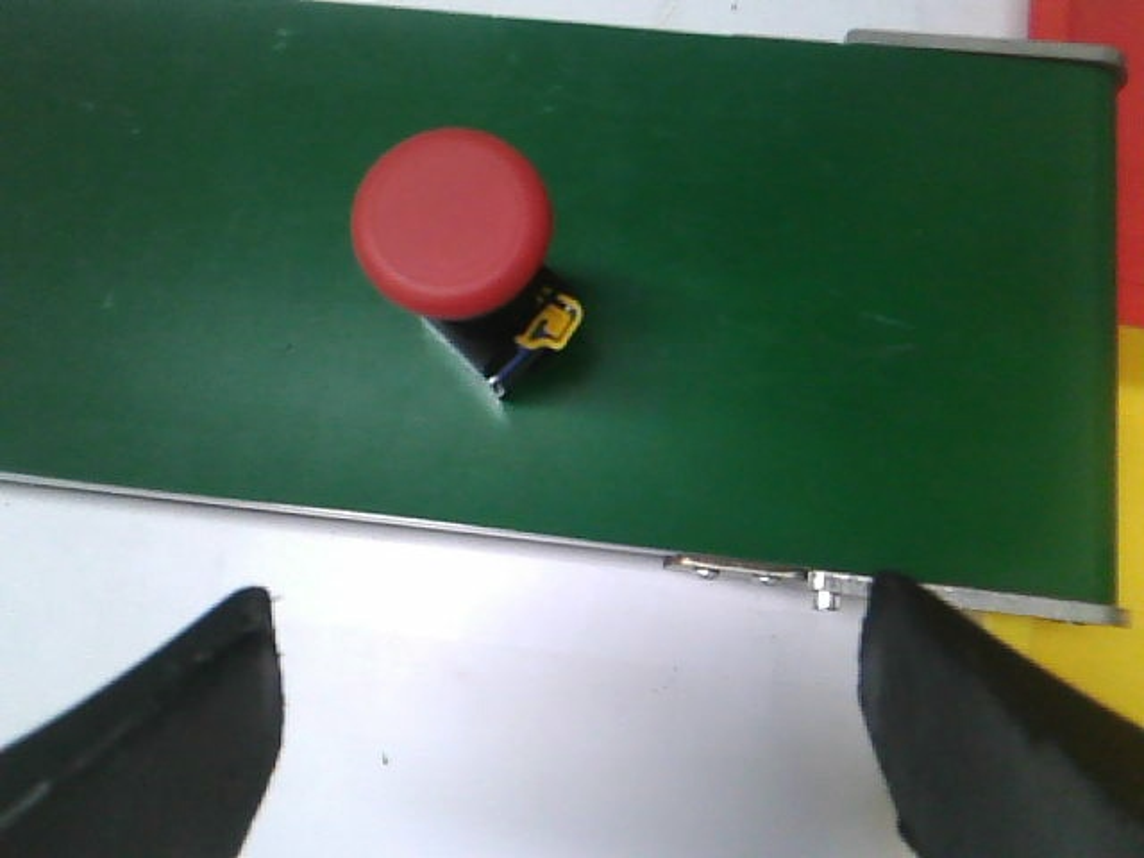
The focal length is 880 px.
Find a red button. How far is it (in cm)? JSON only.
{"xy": [451, 224], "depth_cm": 16.4}
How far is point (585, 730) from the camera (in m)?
0.283
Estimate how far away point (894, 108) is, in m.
0.246
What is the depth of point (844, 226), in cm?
24.1
